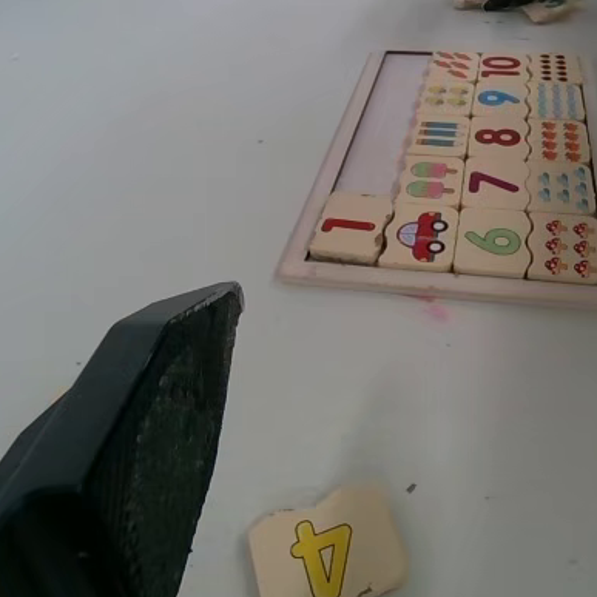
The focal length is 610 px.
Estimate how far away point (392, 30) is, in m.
0.39
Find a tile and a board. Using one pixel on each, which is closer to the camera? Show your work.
Tile: at (333, 554), depth ≈ 14.9 cm
Board: at (516, 179), depth ≈ 26.1 cm
Comparison: 14.9 < 26.1
Closer to the camera: tile
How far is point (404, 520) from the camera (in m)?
0.16
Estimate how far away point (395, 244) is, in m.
0.23
